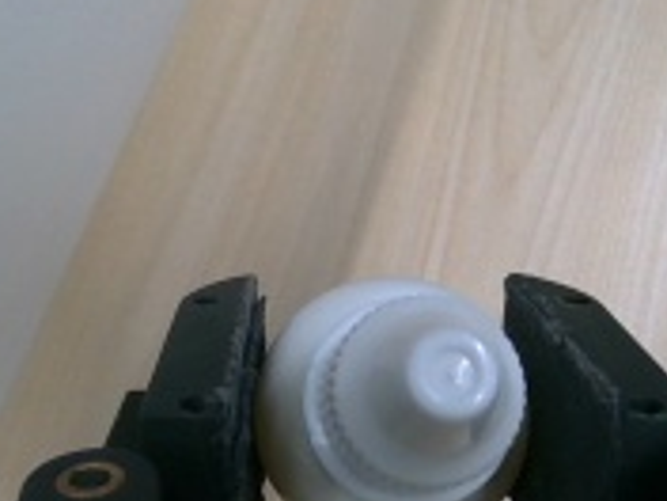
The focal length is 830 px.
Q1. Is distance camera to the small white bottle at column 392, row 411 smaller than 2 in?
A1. No.

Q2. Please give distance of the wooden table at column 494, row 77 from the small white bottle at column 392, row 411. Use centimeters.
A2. 17.1 cm.

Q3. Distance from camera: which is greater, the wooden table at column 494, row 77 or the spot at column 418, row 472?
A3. The wooden table at column 494, row 77.

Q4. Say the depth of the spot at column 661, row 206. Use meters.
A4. 0.224 m.

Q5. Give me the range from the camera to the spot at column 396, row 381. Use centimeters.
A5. 8.0 cm.

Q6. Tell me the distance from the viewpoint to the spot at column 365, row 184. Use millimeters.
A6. 222 mm.

